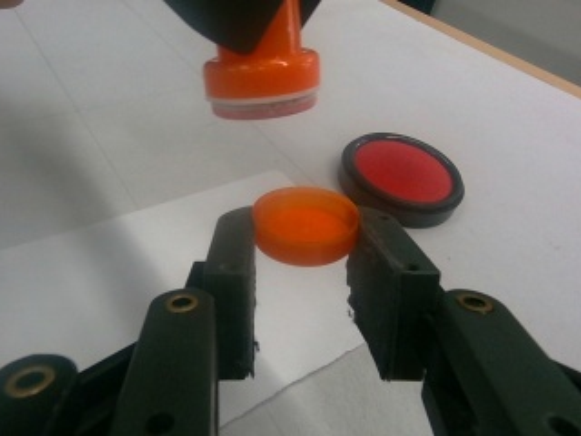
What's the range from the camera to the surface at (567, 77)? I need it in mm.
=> 1377 mm.
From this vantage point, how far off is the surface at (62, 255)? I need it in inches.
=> 6.3 in.
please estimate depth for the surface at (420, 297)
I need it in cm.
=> 7.2 cm.
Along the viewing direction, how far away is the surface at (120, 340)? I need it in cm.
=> 14.0 cm.
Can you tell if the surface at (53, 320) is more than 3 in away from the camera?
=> Yes.
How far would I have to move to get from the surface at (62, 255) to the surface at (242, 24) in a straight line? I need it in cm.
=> 13.4 cm.
